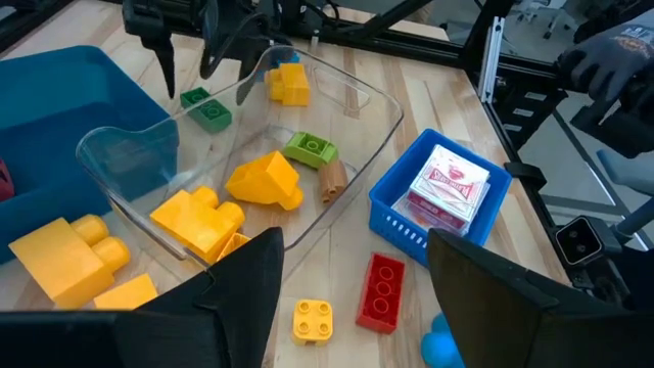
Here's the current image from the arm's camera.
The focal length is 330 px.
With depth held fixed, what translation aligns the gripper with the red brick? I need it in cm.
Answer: right by 3.7, down by 13.9
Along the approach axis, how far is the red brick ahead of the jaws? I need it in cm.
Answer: 15.7
